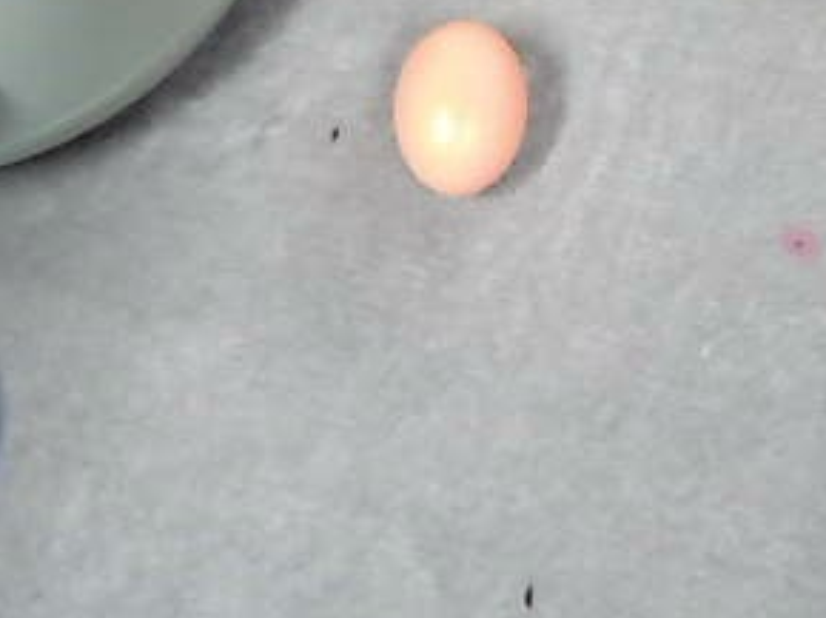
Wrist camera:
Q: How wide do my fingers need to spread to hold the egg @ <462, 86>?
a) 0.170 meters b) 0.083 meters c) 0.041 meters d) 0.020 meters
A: c
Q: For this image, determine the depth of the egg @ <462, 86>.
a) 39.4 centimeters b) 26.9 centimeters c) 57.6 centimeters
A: a
